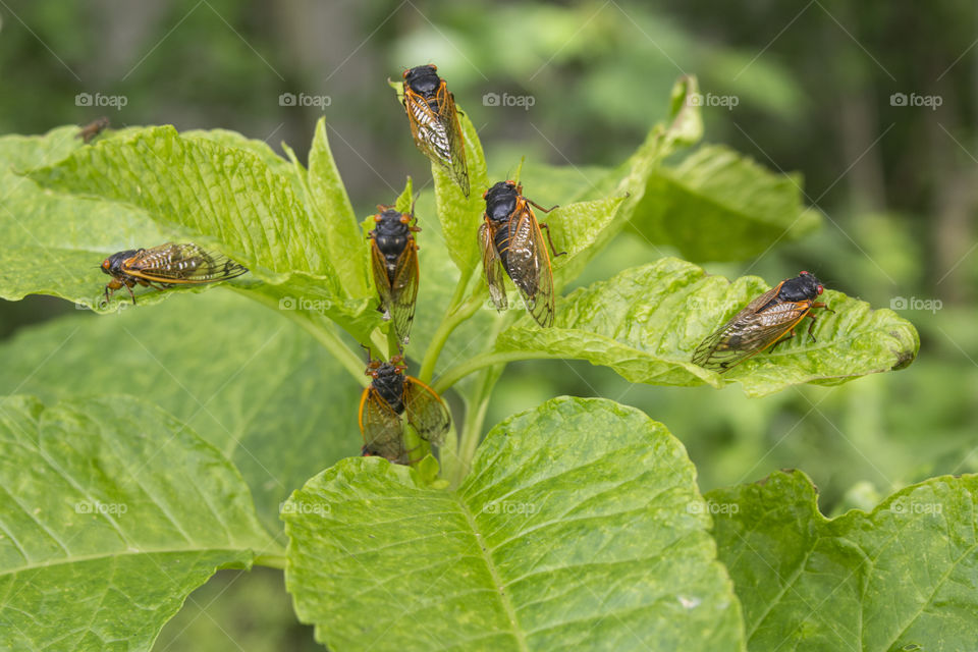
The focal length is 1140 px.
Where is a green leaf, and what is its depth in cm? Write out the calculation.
Location: (698, 307)
Edge pixels: (505, 331), (918, 346)
Size in the image = sqrt((918 - 505)**2 + (346 - 331)**2) = 413 px
Actual size ~ 10.2 cm
Depth = focal length * actual size / size in the image = 1140 * 10.2 / 413 = 28.2 cm
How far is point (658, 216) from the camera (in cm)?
41.0
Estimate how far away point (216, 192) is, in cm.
27.0
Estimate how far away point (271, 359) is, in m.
0.416
